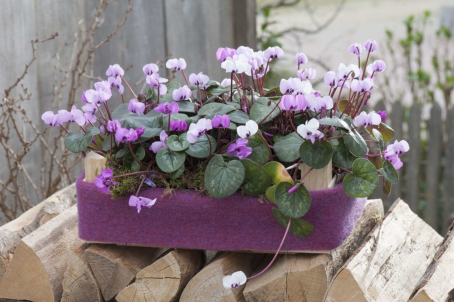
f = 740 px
Report the longest visible dimension of the purple felt wrap at column 212, row 220.
40.0 centimetres
What's the distance to the purple felt wrap at column 212, row 220 from the camera position?
108.5 centimetres
Where along the depth axis is the split log at column 310, row 266, counting from the camera?
106.1 centimetres
Quick check: how far is the split log at column 310, row 266 from the purple felt wrap at column 212, row 220?
15.6 centimetres
